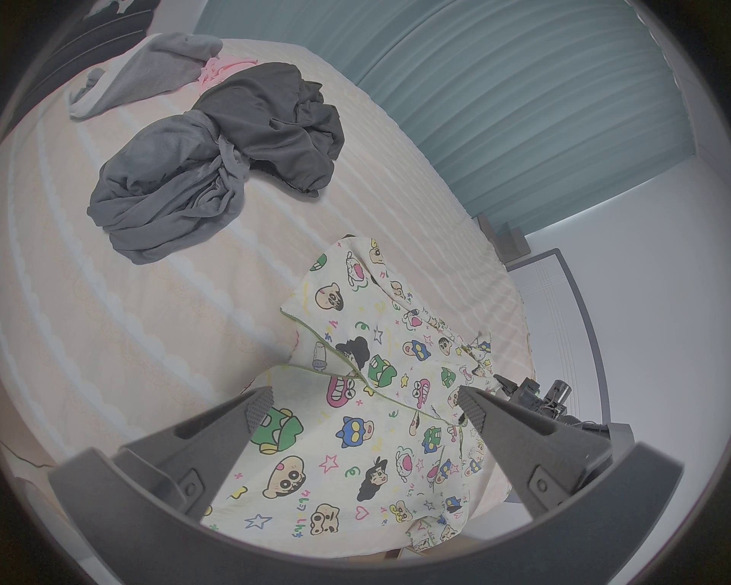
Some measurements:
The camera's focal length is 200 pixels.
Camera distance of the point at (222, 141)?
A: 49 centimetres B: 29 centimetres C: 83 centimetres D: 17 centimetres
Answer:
D
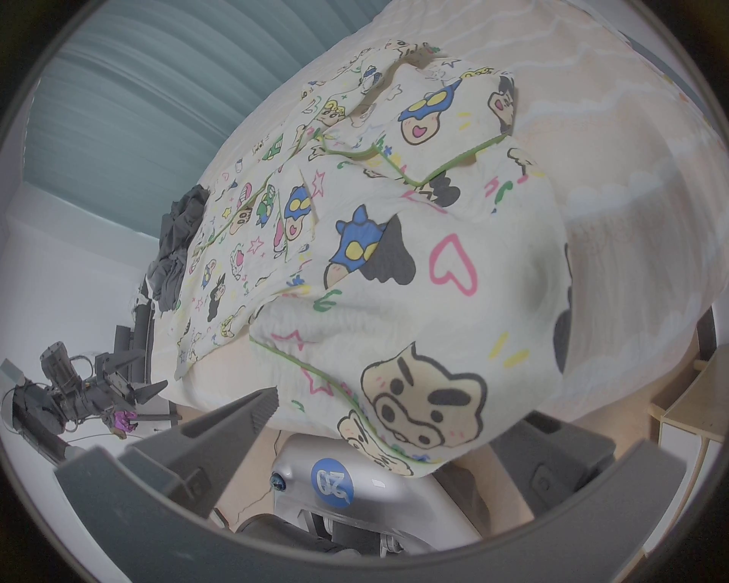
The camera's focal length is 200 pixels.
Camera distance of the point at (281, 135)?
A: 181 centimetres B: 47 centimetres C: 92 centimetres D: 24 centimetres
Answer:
D
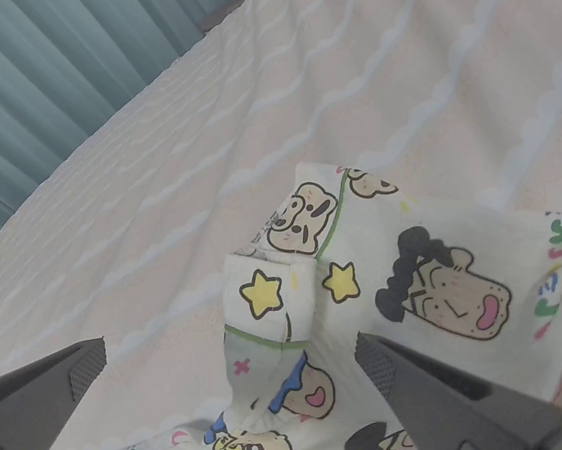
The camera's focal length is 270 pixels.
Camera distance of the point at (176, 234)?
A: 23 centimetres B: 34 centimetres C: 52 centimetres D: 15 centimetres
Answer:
A
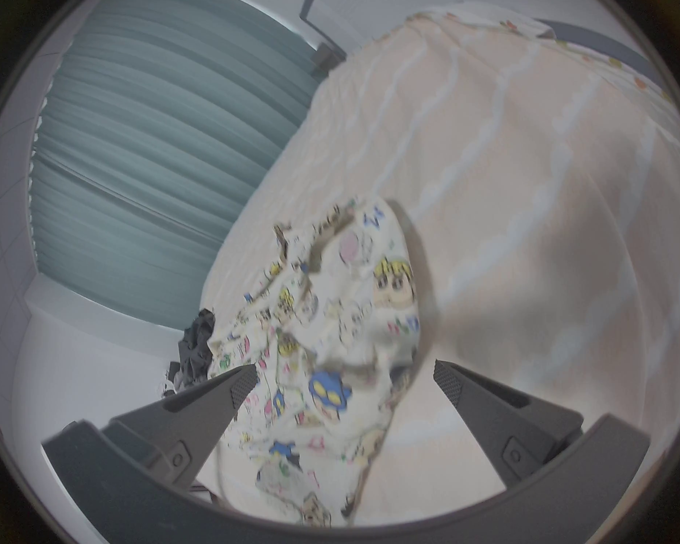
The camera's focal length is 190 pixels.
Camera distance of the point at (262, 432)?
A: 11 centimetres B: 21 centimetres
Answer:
B
